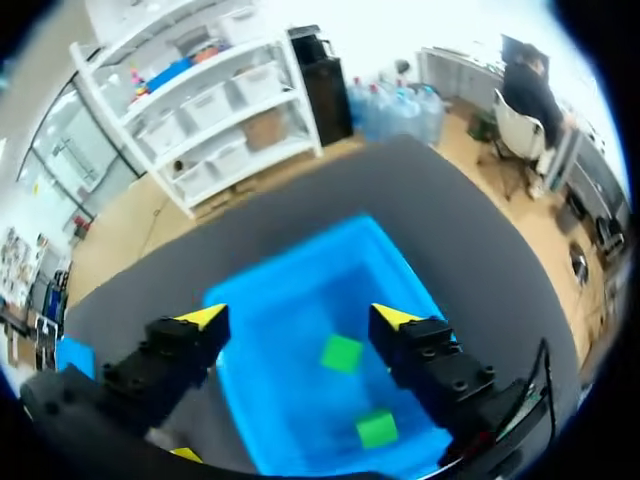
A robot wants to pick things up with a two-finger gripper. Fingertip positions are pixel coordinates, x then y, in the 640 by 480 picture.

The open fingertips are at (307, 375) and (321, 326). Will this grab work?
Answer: No

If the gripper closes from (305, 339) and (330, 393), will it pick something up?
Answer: No

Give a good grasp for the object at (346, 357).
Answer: [[341, 379], [348, 328]]

